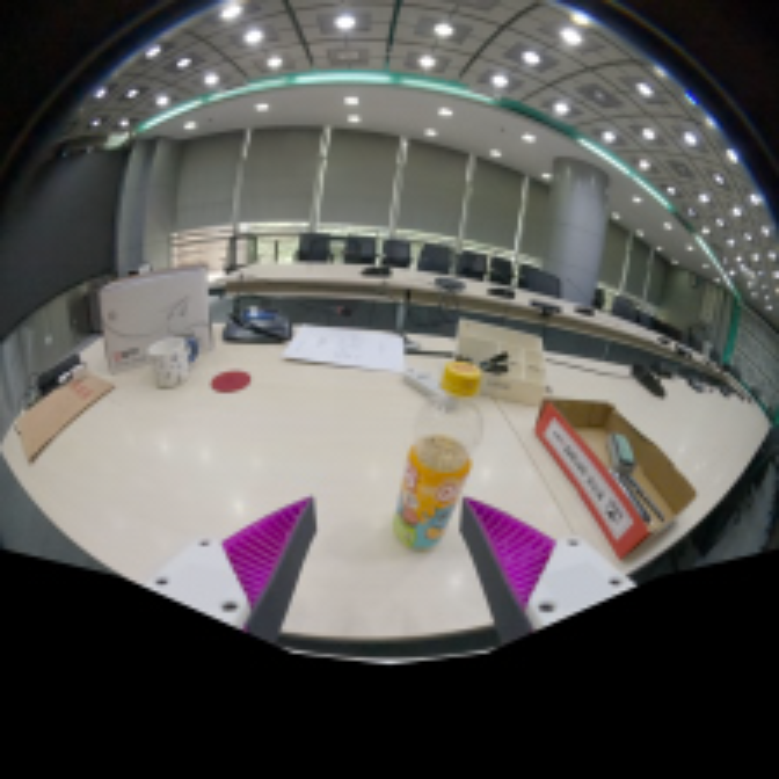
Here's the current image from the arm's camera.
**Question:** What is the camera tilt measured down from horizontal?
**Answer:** around 29°

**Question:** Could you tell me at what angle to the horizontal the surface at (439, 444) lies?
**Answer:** around 85°

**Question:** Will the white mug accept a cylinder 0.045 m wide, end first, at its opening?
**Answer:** yes

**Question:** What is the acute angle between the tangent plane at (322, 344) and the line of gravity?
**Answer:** around 87°

